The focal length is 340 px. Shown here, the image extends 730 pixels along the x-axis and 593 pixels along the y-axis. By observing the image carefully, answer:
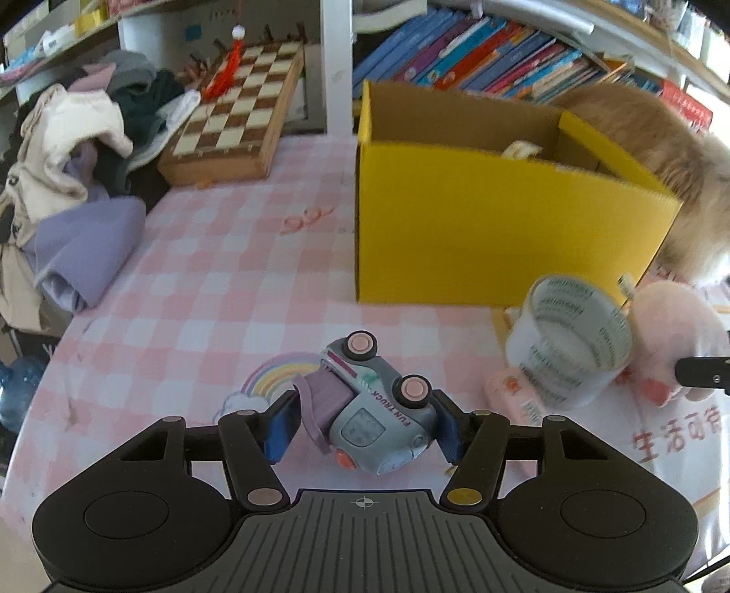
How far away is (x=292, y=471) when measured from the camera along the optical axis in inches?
6.42

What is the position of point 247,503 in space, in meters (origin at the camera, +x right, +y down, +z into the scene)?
(-0.023, 0.037, 0.057)

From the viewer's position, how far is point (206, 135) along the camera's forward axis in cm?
34.5

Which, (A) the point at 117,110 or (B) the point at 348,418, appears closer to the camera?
(B) the point at 348,418

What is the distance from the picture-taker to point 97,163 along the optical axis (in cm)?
27.6

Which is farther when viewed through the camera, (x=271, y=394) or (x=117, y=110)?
(x=117, y=110)

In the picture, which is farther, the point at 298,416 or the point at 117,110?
the point at 117,110

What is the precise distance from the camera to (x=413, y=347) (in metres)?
0.218

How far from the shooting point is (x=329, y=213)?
32.1 cm

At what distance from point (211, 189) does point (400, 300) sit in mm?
281

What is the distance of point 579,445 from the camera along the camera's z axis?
7.6 centimetres

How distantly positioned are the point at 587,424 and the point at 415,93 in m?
0.338

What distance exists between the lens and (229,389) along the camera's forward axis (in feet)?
0.635

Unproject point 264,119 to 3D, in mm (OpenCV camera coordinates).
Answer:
(-122, -236, 349)

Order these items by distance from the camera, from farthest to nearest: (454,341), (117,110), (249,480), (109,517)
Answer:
(117,110) → (454,341) → (249,480) → (109,517)

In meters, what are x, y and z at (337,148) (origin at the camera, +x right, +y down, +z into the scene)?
(-0.040, -0.232, 0.436)

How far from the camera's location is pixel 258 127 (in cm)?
34.5

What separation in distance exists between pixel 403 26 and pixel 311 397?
58.2cm

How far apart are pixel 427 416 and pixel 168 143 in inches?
17.45

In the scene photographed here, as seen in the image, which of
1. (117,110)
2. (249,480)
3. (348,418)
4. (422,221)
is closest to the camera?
(249,480)

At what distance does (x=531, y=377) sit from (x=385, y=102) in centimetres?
29.9

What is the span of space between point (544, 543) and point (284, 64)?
1.808ft

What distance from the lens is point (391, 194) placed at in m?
0.175
